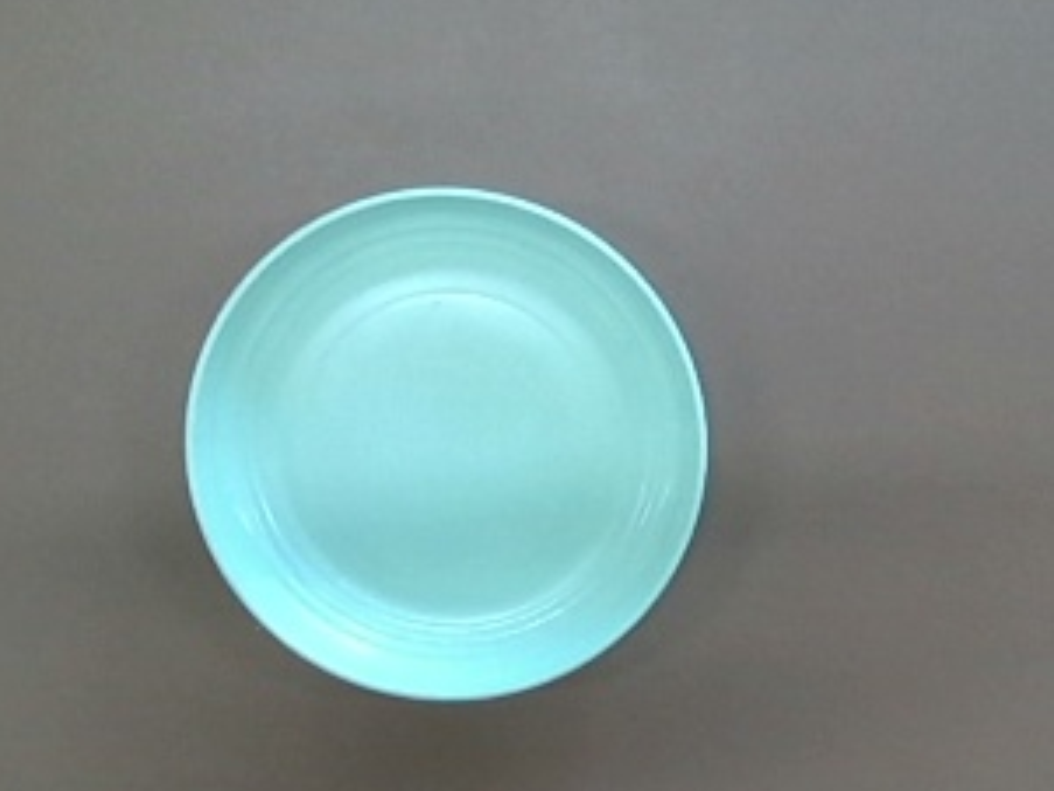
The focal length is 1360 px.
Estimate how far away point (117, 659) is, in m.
0.551
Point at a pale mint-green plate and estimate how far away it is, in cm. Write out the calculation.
Position in the image: (446, 425)
Edges: (187, 444), (705, 444)
Size in the image = 705 - 187 = 518 px
Physical size ≈ 19.6 cm
Depth = focal length * physical size / size in the image = 1360 * 19.6 / 518 = 51.5 cm
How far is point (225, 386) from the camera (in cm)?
51.4
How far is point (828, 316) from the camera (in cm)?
53.9
